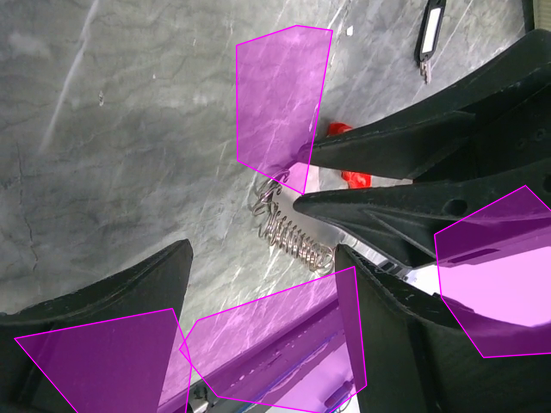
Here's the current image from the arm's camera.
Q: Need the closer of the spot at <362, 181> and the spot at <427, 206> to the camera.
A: The spot at <427, 206>.
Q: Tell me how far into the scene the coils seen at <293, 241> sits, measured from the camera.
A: 25.5 cm.
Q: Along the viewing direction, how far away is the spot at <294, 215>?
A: 24.1 cm.
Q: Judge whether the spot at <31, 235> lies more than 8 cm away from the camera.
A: Yes.
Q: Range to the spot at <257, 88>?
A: 15.9 cm.
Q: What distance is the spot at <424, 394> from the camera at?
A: 6.4 cm.
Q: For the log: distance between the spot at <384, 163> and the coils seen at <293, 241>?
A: 9.3 cm.
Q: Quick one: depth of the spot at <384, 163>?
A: 19.5 cm.
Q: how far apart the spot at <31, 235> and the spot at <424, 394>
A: 12.5 cm.
